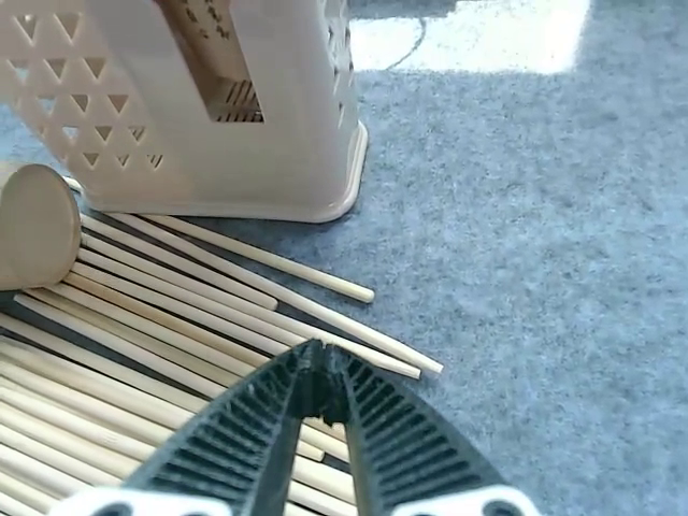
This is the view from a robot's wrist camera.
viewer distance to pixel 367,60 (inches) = 11
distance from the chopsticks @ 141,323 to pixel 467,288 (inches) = 6
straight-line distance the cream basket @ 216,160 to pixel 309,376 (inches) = 5
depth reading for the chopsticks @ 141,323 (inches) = 8
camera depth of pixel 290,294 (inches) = 8
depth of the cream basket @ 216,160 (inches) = 8
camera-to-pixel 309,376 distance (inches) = 4
